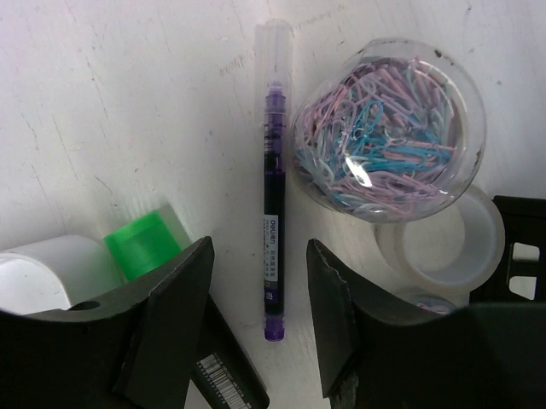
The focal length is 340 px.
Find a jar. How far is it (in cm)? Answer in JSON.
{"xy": [388, 128], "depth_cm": 10.7}
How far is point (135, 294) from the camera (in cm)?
8.4
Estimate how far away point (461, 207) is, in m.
0.159
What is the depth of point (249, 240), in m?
0.155
